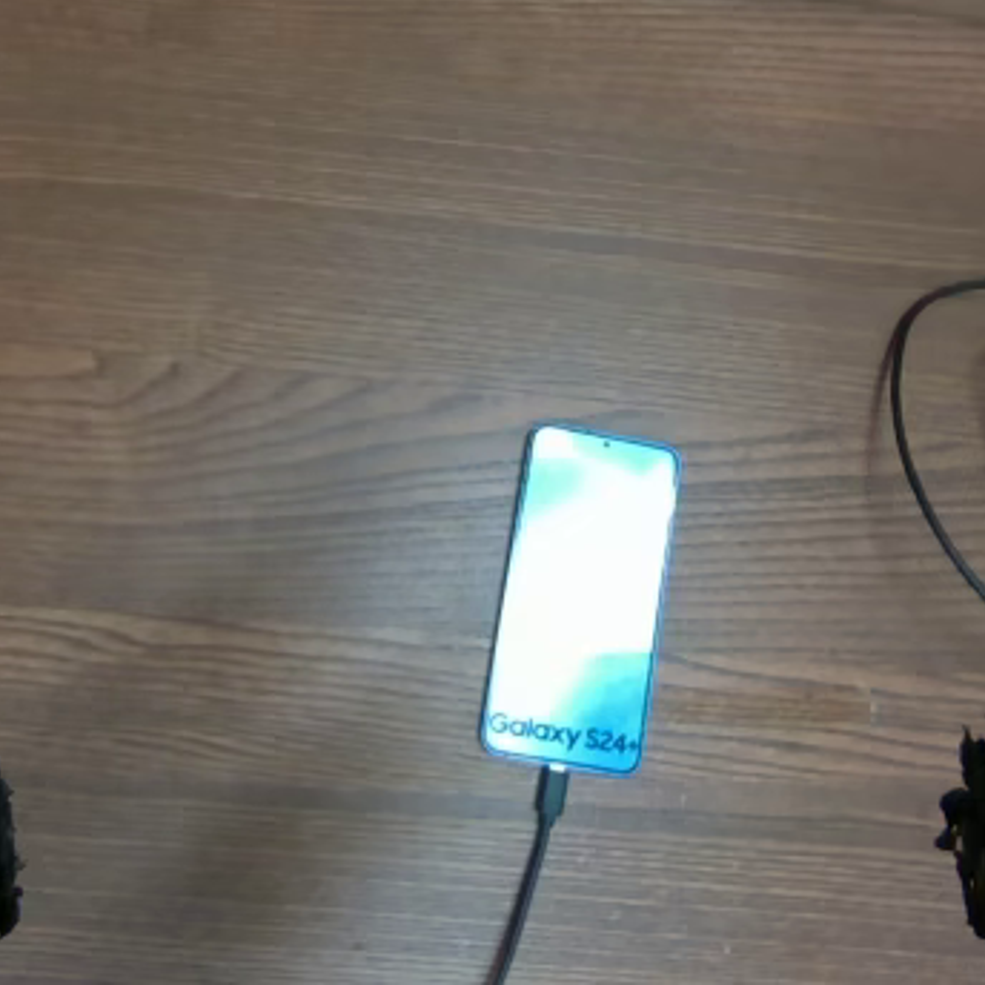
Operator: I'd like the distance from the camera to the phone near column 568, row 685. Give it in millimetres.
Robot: Around 434 millimetres
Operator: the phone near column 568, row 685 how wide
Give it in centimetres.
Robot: Around 7.7 centimetres
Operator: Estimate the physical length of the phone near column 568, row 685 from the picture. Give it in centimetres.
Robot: Around 15.6 centimetres
